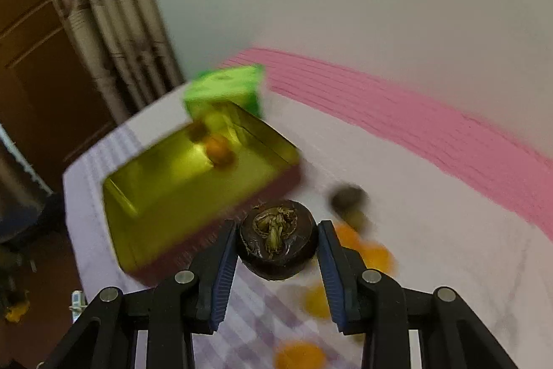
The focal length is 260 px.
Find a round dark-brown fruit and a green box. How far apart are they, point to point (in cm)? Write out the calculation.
Round dark-brown fruit: pixel (277, 239), depth: about 10.5 cm
Green box: pixel (238, 85), depth: about 38.9 cm
Difference in the image plane: about 16.3 cm
Depth difference = 38.9 - 10.5 = 28.4 cm
Total distance = sqrt(difference in the image plane^2 + depth difference^2) = sqrt(16.3^2 + 28.4^2) = 32.7 cm
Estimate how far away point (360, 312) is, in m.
0.065
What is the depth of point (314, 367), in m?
0.149
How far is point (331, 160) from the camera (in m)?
0.334
